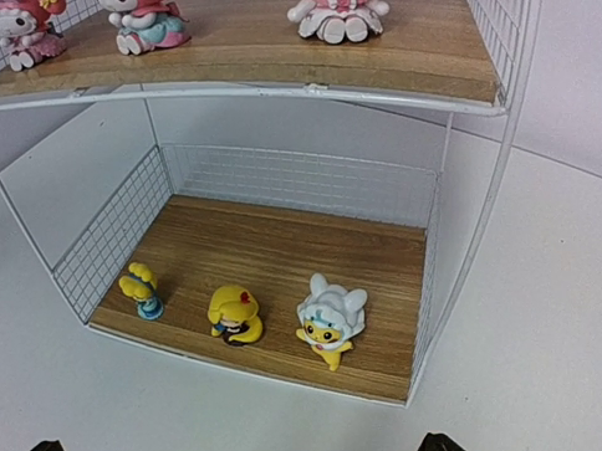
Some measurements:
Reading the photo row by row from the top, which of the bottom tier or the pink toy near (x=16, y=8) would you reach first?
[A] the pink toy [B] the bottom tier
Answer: [A] the pink toy
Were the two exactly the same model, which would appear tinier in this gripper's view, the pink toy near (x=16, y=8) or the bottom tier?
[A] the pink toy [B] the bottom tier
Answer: [B] the bottom tier
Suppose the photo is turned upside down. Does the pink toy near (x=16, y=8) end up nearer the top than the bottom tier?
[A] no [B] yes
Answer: [A] no
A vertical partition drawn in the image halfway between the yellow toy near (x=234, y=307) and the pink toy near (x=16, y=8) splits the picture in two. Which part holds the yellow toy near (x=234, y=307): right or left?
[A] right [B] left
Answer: [A] right
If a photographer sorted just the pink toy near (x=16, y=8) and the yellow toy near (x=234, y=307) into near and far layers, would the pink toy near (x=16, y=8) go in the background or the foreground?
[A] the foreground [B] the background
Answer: [A] the foreground
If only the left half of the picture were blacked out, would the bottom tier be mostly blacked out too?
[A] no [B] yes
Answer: [B] yes
